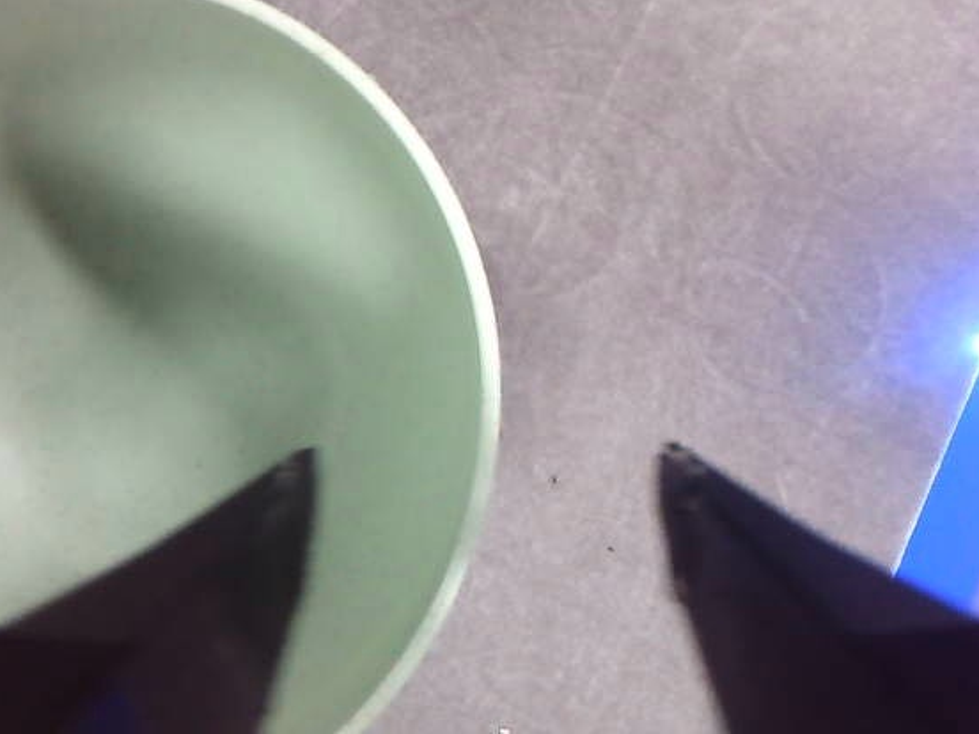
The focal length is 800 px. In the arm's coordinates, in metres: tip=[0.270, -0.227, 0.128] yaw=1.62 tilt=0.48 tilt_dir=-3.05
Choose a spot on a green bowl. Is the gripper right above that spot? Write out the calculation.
Green bowl: at (176, 293)
Where the gripper would land: (490, 464)
Error right in the picture ≈ -0.094 m
Error up in the picture ≈ 0.045 m
Picture right, in the arm's axes = (cos(yaw), sin(yaw)) = (cos(1.62), sin(1.62)) = (-0.049, 0.999)
Picture up, in the arm's axes = (-sin(yaw), cos(yaw)) = (-0.999, -0.049)
Move = error right × picture right + error up × picture up = -0.094 × (-0.049, 0.999) + 0.045 × (-0.999, -0.049) = (-0.040, -0.096) m
New position = tip + move = (0.270, -0.227) + (-0.040, -0.096) = (0.230, -0.323) m
Length of the move = √((-0.040)² + (-0.096)²) = 0.104 m
Lined up (within 0.02 m)? 0.104 ≥ 0.02, so no
